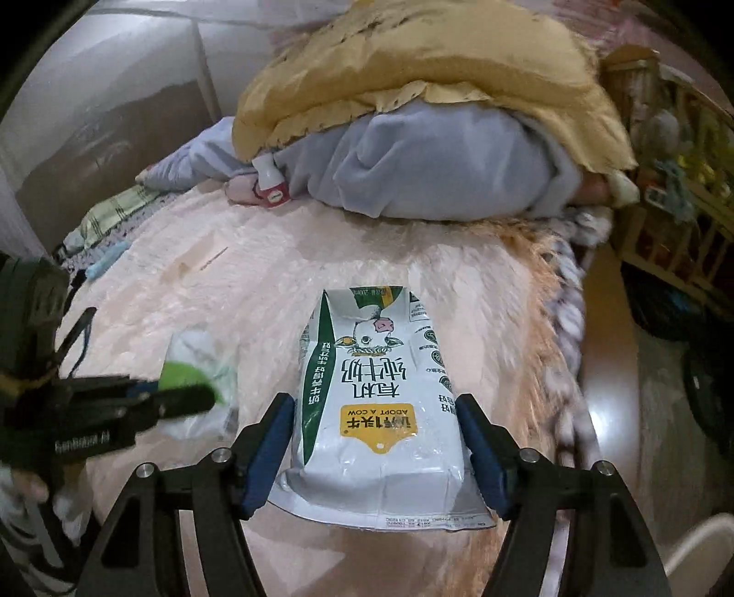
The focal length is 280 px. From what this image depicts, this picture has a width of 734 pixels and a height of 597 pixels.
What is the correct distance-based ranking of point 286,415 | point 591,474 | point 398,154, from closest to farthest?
point 591,474 → point 286,415 → point 398,154

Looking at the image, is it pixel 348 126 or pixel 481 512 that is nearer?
pixel 481 512

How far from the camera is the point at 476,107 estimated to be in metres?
0.199

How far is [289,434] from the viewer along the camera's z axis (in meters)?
0.103

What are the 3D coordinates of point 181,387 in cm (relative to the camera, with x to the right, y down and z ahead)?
(-11.3, 3.7, 14.1)

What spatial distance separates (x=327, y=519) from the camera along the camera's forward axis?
0.076 metres

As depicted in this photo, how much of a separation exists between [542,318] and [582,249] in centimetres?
13.2

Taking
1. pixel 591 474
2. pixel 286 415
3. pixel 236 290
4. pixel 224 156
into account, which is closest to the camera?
pixel 591 474

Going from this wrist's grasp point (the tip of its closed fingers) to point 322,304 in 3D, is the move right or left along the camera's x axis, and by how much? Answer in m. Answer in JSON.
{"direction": "left", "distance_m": 0.028}

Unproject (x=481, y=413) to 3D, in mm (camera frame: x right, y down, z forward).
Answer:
(42, 32, 96)

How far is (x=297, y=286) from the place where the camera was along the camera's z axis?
302mm

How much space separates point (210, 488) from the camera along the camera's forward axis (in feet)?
0.187

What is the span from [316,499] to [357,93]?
0.417 meters

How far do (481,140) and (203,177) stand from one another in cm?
86.8

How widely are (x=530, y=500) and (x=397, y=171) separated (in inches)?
10.56

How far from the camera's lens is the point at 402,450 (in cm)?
8.3

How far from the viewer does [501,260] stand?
0.766ft

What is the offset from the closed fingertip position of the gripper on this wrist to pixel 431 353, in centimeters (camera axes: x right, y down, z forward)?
(2.8, -2.4, 0.2)

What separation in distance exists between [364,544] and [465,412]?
3.74 inches

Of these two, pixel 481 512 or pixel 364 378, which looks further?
pixel 364 378

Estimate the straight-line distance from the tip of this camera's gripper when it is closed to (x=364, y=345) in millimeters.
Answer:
28

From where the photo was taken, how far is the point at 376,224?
0.342 metres

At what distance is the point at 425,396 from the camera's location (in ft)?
0.342

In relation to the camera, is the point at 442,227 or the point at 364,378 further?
the point at 442,227

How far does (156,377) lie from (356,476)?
0.292m

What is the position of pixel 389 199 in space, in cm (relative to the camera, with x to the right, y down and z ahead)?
(2.0, -12.8, 26.7)

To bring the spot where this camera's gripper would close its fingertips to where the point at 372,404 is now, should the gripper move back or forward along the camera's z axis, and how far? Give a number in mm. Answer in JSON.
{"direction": "back", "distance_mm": 29}
